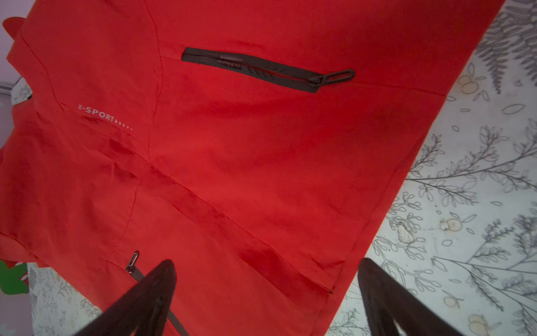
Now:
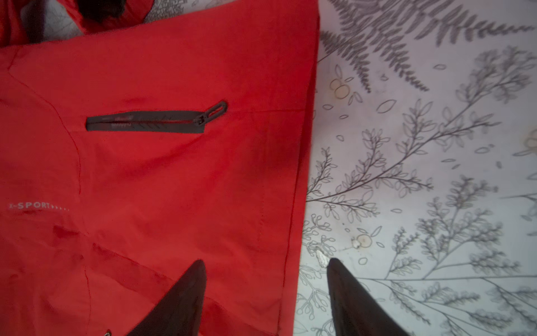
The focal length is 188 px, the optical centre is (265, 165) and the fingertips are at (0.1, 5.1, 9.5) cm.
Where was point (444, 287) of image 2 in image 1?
[527, 280]
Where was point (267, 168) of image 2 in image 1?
[376, 140]
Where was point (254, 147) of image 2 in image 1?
[370, 119]
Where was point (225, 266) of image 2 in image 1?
[298, 219]
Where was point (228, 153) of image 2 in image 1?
[337, 118]
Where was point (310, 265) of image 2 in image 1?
[388, 238]
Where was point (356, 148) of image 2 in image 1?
[470, 140]
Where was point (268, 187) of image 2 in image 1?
[369, 159]
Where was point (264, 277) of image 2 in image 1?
[337, 238]
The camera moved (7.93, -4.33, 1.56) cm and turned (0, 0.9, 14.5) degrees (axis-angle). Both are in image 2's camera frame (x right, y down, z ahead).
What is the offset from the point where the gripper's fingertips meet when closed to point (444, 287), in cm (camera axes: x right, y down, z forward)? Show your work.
Same point in image 1: (527, 280)
Lens distortion: small
Without the rotation = (527, 280) rotated by (0, -0.9, -14.5) degrees = (538, 210)
Disparity in x = 538 - 444 = 94 px
Pixels from centre = 538 - 265 = 273 px
Depth = (focal length * move right - pixels from centre * move ahead) / disparity = (188 * 7.93 - 273 * 1.56) / 94 = (1490.84 - 425.88) / 94 = 1064.96 / 94 = 11.3 cm
Right of the camera ≈ 10.8 cm
Down from the camera ≈ 6.9 cm
From the fingertips = (right, down, depth) - fingertips = (10.8, 6.9, 11.3) - (0.1, 5.1, 9.5) = (10.7, 1.8, 1.8) cm
Would the fingertips close on that exact spot? no
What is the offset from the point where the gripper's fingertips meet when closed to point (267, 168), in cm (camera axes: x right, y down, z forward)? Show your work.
Same point in image 1: (376, 140)
Lens distortion: small
Without the rotation = (376, 140) rotated by (0, -0.9, -14.5) degrees = (362, 114)
Disparity in x = 362 - 267 = 95 px
Pixels from centre = 362 - 265 = 97 px
Depth = (focal length * move right - pixels from centre * move ahead) / disparity = (188 * 7.93 - 97 * 1.56) / 95 = (1490.84 - 151.32) / 95 = 1339.52 / 95 = 14.1 cm
Right of the camera = (x - centre x) * depth / focal length = (267 - 265) * 14.1 / 188 = 0.1 cm
Down from the camera = (y - centre y) * depth / focal length = (168 - 165) * 14.1 / 188 = 0.2 cm
From the fingertips = (right, down, depth) - fingertips = (0.1, 0.2, 14.1) - (0.1, 5.1, 9.5) = (0.0, -4.9, 4.6) cm
Would the fingertips close on that exact spot? no
